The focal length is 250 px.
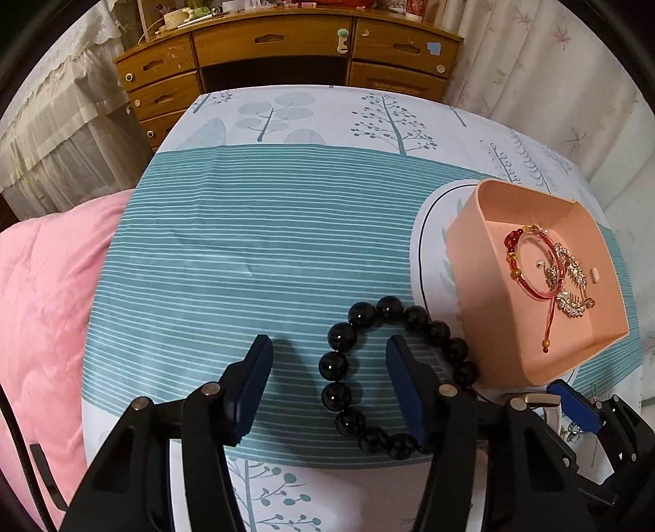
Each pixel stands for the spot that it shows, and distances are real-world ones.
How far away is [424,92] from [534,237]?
781 millimetres

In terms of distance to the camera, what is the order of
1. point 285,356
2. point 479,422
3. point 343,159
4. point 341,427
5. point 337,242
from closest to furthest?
1. point 479,422
2. point 341,427
3. point 285,356
4. point 337,242
5. point 343,159

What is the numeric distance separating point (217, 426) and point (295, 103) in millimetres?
284

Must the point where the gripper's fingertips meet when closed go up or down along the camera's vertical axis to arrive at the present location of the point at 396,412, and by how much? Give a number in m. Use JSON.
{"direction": "down", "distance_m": 0.037}

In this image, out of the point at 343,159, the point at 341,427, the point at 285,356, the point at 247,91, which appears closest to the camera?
the point at 341,427

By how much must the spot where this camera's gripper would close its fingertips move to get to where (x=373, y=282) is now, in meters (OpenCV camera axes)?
(0.028, -0.032, 0.016)

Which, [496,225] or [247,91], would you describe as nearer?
[496,225]

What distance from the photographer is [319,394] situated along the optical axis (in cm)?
12.0

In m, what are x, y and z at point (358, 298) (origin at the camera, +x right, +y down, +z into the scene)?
(0.018, 0.012, 0.141)

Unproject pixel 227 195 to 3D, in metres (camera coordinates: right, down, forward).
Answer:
(-0.072, -0.060, 0.168)

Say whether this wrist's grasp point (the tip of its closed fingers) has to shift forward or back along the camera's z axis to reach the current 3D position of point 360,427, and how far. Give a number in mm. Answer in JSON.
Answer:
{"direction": "back", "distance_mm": 25}

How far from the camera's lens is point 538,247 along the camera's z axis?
0.16 meters

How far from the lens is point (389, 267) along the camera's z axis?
0.493 feet

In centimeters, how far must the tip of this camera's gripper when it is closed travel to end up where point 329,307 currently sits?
2.0

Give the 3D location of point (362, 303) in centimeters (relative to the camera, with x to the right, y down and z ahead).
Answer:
(1.9, 1.4, 13.1)

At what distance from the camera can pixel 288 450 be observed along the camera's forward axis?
4.20 inches

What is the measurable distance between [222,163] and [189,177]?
31 mm

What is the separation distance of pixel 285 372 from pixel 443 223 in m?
0.15

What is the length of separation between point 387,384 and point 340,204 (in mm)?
119

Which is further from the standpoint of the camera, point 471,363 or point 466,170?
point 466,170

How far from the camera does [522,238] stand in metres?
0.15

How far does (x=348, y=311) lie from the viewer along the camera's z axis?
13.1cm

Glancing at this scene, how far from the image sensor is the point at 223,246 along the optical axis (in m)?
0.15

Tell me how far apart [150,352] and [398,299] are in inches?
5.90

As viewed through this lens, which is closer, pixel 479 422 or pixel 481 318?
pixel 479 422

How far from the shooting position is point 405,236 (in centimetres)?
15.9

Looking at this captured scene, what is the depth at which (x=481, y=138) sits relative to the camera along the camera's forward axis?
0.23m
